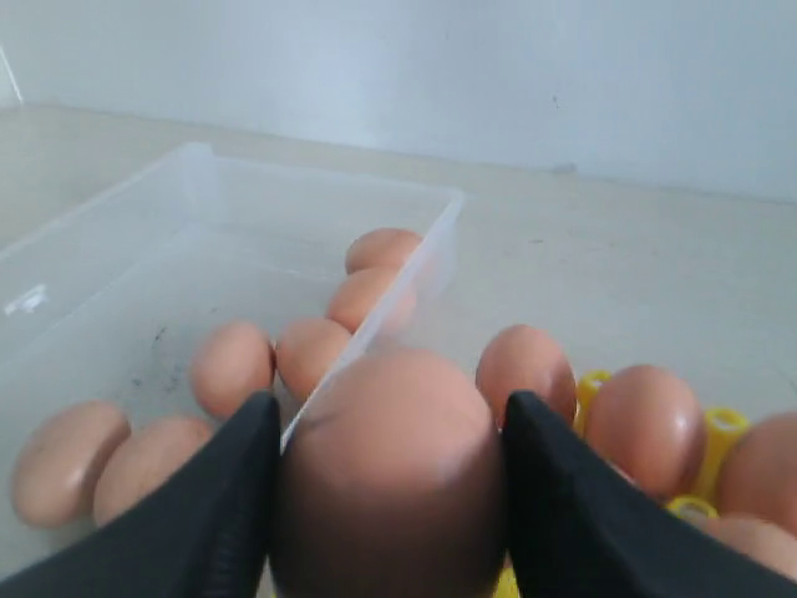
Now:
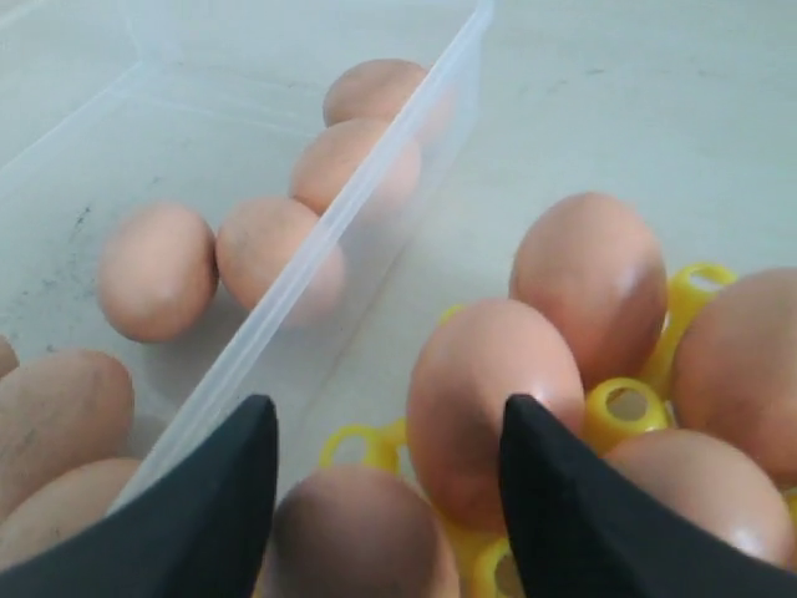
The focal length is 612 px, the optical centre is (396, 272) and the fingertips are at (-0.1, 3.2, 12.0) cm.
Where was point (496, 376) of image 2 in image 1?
[476, 426]
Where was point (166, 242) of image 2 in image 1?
[243, 347]
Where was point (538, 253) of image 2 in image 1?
[490, 363]
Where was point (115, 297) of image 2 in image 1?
[206, 386]
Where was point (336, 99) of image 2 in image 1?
[357, 254]
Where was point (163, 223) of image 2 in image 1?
[241, 334]
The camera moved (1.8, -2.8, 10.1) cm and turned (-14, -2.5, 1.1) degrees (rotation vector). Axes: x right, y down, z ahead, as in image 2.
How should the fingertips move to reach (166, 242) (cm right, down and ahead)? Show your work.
Same point in image 1: (243, 347)
Lens distortion: small
Corrected for the turn = (243, 347) rotated by (14, 2.5, -1.1) degrees = (271, 199)
Disparity in x = 271 - 166 = 105 px
Pixels from centre = 271 - 396 = -125 px
Depth = (focal length × move right - pixels from centre × move ahead) / disparity = (612 × 1.8 - (-125) × 10.1) / 105 = (1101.6 - (-1262.5)) / 105 = 2364.1 / 105 = 22.5 cm
Right of the camera = (x - centre x) × depth / focal length = (166 - 396) × 22.5 / 612 = -8.5 cm
Down from the camera = (y - centre y) × depth / focal length = (242 - 272) × 22.5 / 612 = -1.1 cm
From the fingertips = (right, down, depth) - fingertips = (-8.5, -1.1, 22.5) - (-0.1, 3.2, 12.0) = (-8.4, -4.3, 10.5) cm
Between the fingers? no
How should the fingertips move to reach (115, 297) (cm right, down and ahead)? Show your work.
Same point in image 1: (206, 386)
Lens distortion: small
Corrected for the turn = (206, 386) rotated by (14, 2.5, -1.1) degrees = (238, 238)
Disparity in x = 238 - 115 = 123 px
Pixels from centre = 238 - 396 = -158 px
Depth = (focal length × move right - pixels from centre × move ahead) / disparity = (612 × 1.8 - (-158) × 10.1) / 123 = (1101.6 - (-1595.8)) / 123 = 2697.4 / 123 = 21.9 cm
Right of the camera = (x - centre x) × depth / focal length = (115 - 396) × 21.9 / 612 = -10.1 cm
Down from the camera = (y - centre y) × depth / focal length = (297 - 272) × 21.9 / 612 = 0.9 cm
From the fingertips = (right, down, depth) - fingertips = (-10.1, 0.9, 21.9) - (-0.1, 3.2, 12.0) = (-10.0, -2.3, 9.9) cm
Between the fingers? no
